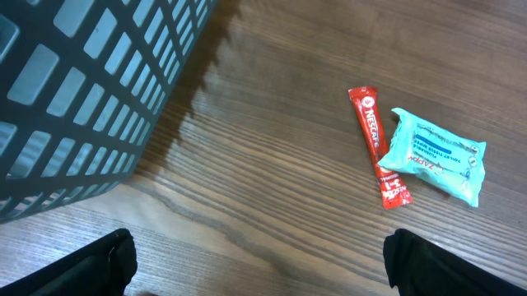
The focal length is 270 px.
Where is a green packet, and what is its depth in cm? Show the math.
Location: (431, 153)
Endpoints: (392, 139), (483, 176)
Size in the image = √((483 − 392)² + (176 − 139)²) = 98 px
Physical size ≈ 11.3 cm
Depth = focal length × physical size ÷ size in the image = 270 × 11.3 ÷ 98 = 31.1 cm
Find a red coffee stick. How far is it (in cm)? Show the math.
Location: (363, 94)
Endpoints: (362, 87), (399, 206)
Size in the image = √((399 − 362)² + (206 − 87)²) = 125 px
Physical size ≈ 15.3 cm
Depth = focal length × physical size ÷ size in the image = 270 × 15.3 ÷ 125 = 33.0 cm
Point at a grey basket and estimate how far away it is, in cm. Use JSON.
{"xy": [94, 53], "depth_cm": 14.9}
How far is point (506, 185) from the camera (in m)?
0.339
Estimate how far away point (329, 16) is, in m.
0.357
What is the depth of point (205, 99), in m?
0.331
